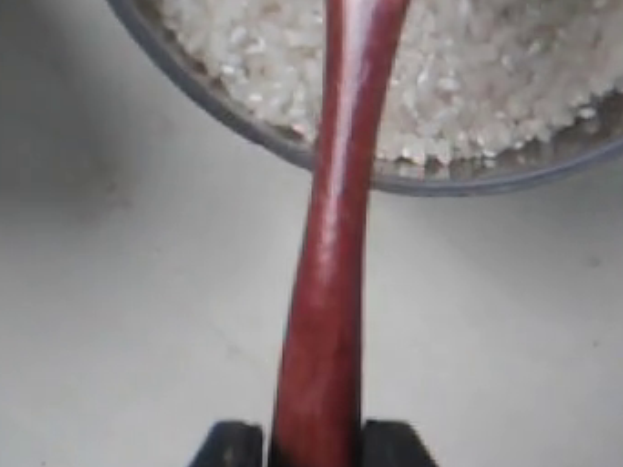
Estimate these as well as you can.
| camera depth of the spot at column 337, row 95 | 11 cm |
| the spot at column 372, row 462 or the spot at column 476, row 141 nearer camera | the spot at column 372, row 462 |
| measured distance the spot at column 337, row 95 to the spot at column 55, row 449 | 17 cm |
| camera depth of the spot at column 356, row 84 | 11 cm |
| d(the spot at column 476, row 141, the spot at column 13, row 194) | 12 cm |
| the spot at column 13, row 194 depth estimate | 23 cm |
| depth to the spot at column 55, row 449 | 25 cm |
